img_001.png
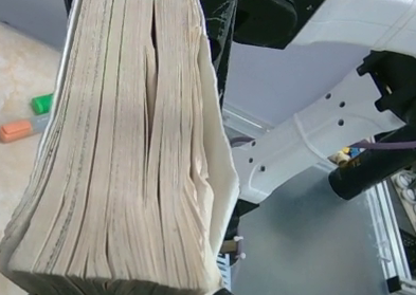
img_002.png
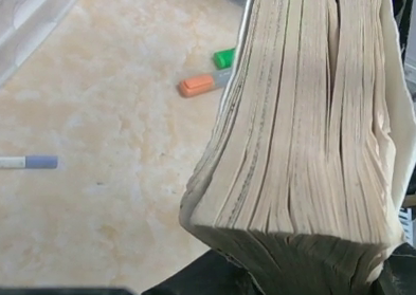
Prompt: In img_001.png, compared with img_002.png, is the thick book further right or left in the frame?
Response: left

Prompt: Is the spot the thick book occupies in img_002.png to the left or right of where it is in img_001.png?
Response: right

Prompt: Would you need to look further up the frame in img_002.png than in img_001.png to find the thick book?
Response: yes

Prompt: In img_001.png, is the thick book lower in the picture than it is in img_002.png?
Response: yes

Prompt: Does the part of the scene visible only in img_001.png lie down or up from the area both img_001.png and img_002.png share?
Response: up

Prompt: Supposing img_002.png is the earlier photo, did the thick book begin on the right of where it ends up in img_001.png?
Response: yes

